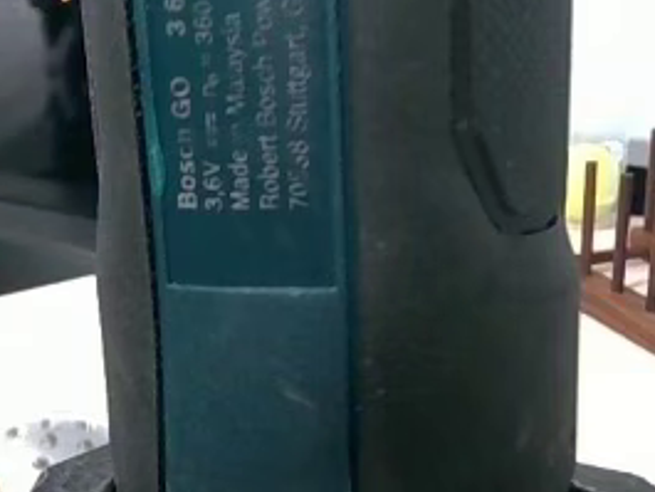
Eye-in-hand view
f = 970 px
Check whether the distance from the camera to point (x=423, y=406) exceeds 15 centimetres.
nope
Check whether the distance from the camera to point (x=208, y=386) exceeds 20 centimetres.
nope
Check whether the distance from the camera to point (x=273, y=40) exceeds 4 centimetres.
yep
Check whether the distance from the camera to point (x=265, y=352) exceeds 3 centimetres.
yep
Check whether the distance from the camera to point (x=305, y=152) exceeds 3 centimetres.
yep
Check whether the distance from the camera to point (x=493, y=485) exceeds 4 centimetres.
yep
